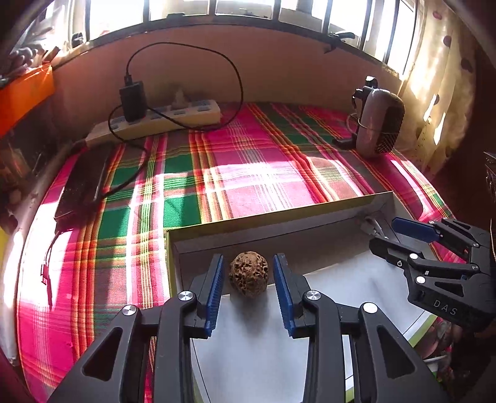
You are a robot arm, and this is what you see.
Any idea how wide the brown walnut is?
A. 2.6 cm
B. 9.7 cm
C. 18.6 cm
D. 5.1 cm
A

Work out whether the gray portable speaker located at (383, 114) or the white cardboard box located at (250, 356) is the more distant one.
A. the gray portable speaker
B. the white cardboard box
A

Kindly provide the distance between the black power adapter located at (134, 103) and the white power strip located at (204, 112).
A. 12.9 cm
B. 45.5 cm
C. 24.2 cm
A

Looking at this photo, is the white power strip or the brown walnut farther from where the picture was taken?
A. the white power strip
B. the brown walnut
A

